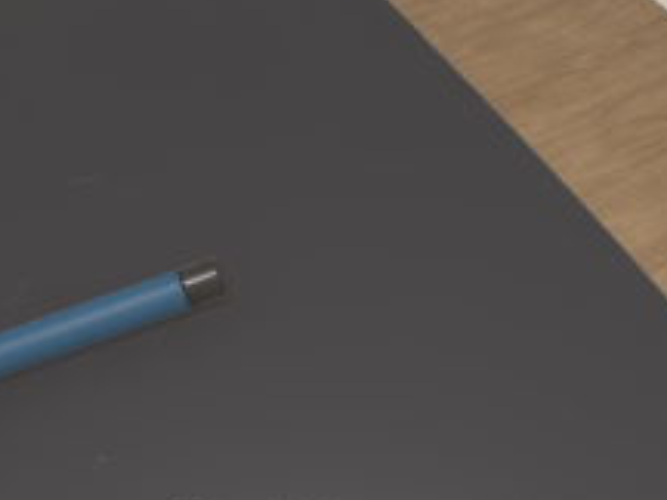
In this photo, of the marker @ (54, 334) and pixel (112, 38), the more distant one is pixel (112, 38).
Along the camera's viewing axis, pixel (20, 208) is 25.1 centimetres out.
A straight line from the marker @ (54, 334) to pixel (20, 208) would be 6.0 centimetres long.
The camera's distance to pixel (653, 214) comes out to 124.5 centimetres.
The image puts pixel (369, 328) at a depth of 21.9 centimetres.
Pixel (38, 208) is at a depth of 25.1 centimetres.
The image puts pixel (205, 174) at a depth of 25.5 centimetres.
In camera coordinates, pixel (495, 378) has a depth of 20.8 centimetres.
